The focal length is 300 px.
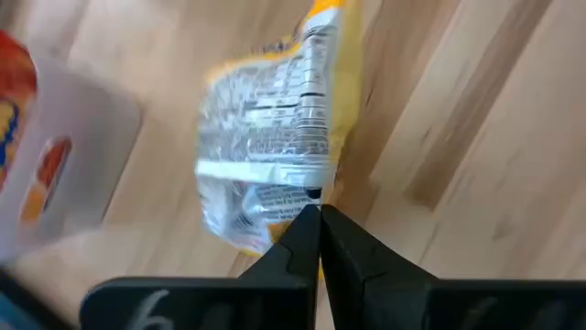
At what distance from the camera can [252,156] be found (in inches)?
4.71

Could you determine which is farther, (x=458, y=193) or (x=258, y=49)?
(x=258, y=49)

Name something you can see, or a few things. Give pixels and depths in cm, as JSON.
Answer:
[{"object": "yellow Maruchan noodle packet", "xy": [274, 137], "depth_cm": 11.3}]

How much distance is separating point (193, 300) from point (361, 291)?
0.127ft

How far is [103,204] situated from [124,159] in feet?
0.137

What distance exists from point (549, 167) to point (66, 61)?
355 mm

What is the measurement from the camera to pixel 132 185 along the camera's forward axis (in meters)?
0.231

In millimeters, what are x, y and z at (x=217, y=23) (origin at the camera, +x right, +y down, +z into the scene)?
(-56, -104, 213)

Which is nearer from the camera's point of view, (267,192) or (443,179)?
(267,192)

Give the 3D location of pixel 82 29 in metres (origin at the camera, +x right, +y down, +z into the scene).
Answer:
(-0.175, -0.114, 0.242)

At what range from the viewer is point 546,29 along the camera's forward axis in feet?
0.538

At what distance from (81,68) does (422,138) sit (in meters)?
0.270

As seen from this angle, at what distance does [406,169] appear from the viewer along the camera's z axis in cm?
18.2

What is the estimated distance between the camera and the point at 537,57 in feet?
0.541

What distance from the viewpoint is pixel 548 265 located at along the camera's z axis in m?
0.164

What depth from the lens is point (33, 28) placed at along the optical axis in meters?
0.254

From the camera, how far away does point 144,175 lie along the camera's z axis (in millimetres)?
229
